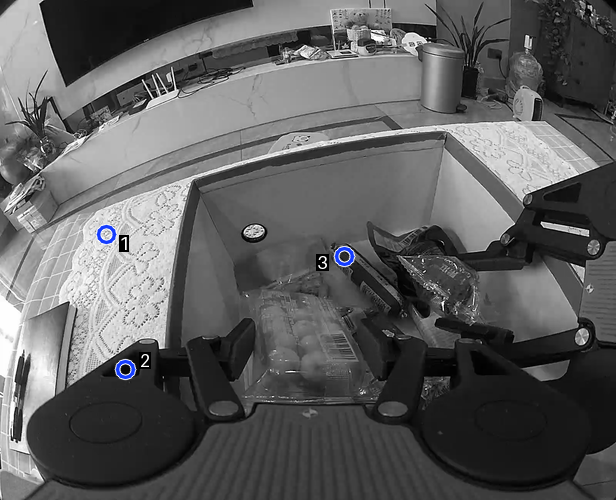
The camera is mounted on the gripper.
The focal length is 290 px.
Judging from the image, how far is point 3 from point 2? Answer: 197 millimetres
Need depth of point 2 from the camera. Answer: 74 millimetres
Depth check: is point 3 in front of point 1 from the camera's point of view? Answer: yes
